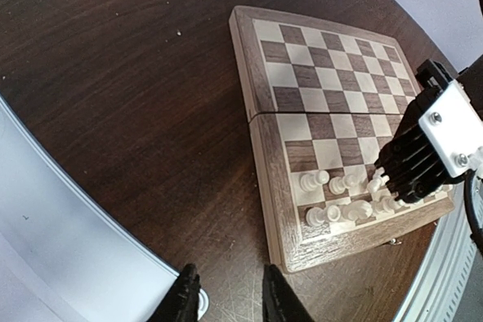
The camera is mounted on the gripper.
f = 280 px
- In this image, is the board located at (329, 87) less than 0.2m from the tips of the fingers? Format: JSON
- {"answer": false}
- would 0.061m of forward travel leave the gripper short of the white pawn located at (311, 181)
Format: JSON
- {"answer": true}
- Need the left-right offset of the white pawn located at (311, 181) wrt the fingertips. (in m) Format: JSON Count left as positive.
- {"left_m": -0.071}
